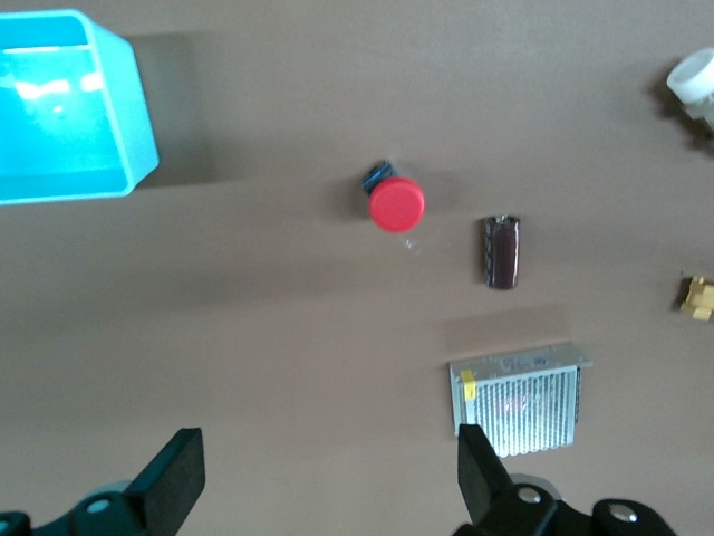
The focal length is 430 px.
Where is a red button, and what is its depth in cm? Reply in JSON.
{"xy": [397, 203], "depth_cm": 29.3}
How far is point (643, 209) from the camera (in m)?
0.385
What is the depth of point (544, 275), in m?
0.405
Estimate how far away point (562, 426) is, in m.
0.434
